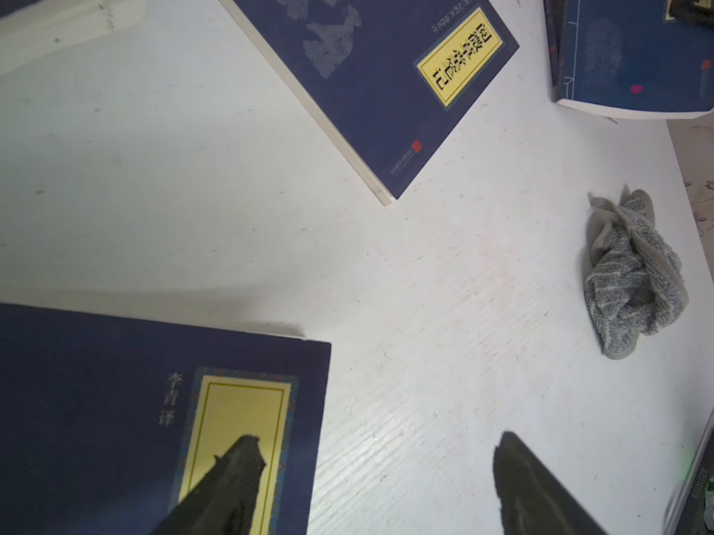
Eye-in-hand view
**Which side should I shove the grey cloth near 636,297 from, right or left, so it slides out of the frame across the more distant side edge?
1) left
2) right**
2)

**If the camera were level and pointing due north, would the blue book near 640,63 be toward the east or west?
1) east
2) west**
1)

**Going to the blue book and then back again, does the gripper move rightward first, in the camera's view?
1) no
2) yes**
2)

